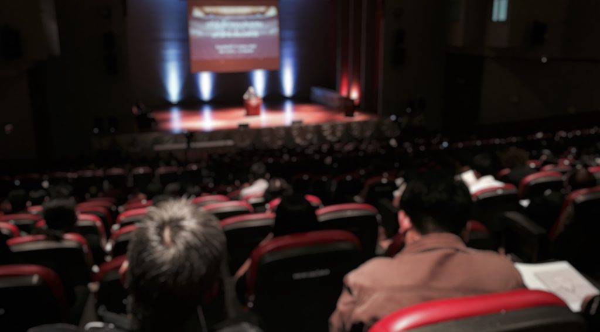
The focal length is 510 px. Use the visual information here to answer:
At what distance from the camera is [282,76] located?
69.1 feet

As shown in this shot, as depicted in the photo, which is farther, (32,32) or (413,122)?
(413,122)

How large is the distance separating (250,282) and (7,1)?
1091cm

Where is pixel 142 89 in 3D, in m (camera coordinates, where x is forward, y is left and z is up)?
(19.27, 5.89, 2.88)

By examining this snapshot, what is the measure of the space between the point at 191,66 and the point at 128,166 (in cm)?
860

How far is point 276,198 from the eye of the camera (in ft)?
16.1

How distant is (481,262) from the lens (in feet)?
5.03

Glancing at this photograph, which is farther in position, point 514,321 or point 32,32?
point 32,32

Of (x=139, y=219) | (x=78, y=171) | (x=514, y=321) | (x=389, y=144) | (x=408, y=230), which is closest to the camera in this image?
(x=514, y=321)

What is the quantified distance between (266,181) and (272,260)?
4043mm

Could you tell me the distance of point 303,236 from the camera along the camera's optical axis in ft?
7.93

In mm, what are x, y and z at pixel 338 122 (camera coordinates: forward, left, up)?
(15469, -1155, 1304)

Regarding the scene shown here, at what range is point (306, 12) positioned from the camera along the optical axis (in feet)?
68.1

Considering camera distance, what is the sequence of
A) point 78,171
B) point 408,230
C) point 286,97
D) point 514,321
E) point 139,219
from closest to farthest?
1. point 514,321
2. point 408,230
3. point 139,219
4. point 78,171
5. point 286,97

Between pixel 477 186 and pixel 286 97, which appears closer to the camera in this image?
pixel 477 186

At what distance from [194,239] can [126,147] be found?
13.5 meters

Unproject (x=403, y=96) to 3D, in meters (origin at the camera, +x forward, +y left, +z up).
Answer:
(17.14, -3.45, 2.30)

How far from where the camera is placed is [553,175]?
14.0ft

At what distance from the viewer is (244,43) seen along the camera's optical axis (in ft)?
61.5

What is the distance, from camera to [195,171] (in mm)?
9273

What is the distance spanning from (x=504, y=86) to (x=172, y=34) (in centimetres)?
1183

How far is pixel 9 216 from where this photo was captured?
4793mm

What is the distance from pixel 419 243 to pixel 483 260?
8.5 inches
